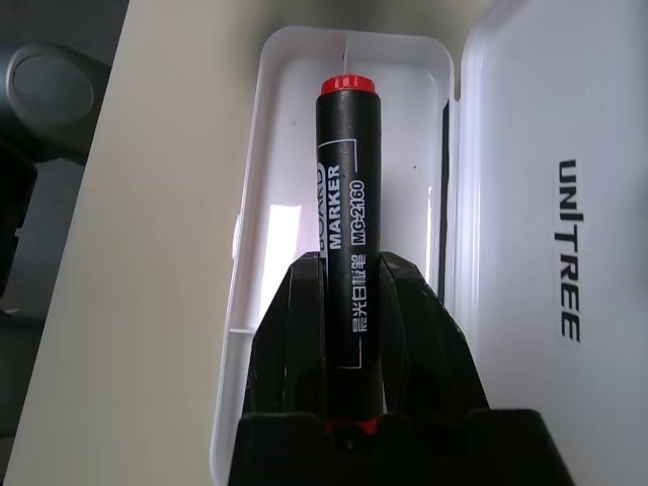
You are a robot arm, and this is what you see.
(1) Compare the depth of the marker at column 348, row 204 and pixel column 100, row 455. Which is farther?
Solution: pixel column 100, row 455
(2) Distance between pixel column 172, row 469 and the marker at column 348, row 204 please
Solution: 0.133 metres
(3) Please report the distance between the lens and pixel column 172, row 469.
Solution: 0.161 metres
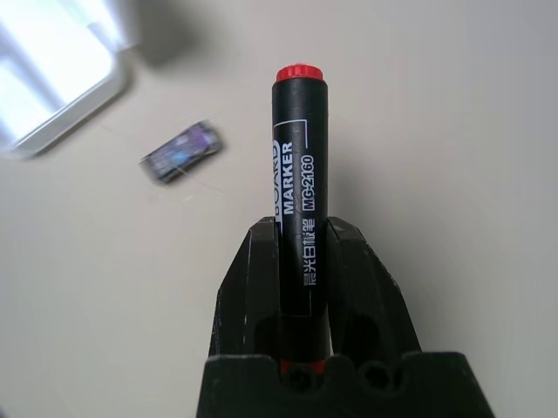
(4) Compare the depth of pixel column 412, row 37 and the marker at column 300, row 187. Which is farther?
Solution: pixel column 412, row 37
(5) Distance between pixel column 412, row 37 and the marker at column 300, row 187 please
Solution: 0.177 metres
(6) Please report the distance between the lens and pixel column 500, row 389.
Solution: 0.211 metres
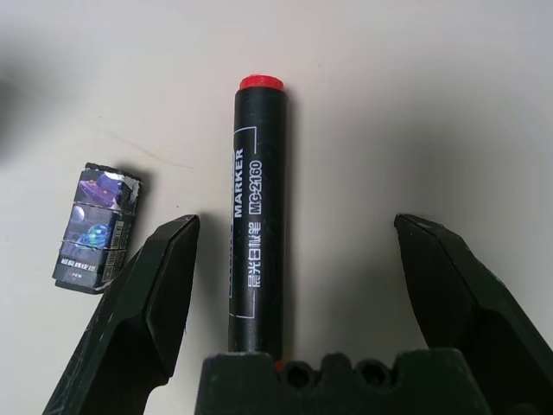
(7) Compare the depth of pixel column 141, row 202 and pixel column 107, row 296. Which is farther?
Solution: pixel column 141, row 202
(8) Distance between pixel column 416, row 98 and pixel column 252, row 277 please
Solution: 0.087 metres
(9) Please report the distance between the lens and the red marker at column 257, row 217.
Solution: 0.114 metres
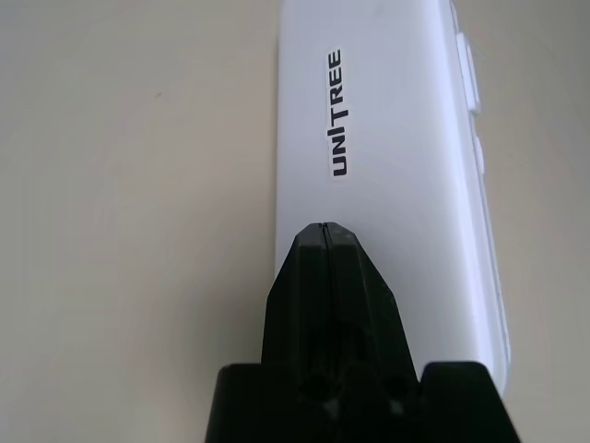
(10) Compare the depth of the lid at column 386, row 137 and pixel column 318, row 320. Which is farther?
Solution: the lid at column 386, row 137
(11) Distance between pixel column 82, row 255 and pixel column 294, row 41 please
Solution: 0.154 metres
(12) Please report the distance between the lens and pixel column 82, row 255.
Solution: 0.190 metres
